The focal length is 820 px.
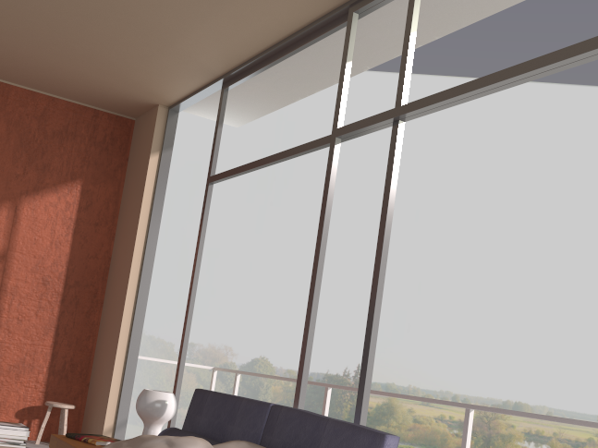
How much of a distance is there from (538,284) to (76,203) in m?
17.9

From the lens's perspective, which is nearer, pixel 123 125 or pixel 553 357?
pixel 123 125

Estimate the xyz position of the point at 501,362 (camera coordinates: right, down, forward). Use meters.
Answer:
(5.47, 3.76, 22.30)

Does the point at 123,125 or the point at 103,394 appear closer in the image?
the point at 103,394

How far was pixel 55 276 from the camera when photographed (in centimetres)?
681

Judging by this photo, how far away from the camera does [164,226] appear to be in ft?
80.5

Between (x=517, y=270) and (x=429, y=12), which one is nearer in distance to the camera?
(x=429, y=12)

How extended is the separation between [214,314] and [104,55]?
60.0 ft

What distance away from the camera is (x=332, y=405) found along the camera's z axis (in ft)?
74.5

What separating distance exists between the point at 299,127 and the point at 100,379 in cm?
1847

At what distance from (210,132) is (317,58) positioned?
19791mm

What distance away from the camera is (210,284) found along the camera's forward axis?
2397 centimetres

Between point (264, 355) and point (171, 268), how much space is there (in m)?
3.84

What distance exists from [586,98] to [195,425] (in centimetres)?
2166

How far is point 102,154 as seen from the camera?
713 centimetres

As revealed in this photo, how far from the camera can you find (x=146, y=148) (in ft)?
22.5

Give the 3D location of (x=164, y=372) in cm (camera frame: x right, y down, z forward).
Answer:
(-391, 434, 2360)

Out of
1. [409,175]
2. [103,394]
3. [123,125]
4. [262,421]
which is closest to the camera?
[262,421]

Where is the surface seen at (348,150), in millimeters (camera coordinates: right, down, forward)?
(1449, -2150, 24189)

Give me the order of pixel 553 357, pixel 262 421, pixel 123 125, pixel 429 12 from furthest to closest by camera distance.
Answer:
pixel 553 357 > pixel 123 125 > pixel 429 12 > pixel 262 421

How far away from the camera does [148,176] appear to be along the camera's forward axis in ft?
22.0

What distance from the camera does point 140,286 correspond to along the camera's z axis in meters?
6.56

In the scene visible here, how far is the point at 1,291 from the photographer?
259 inches
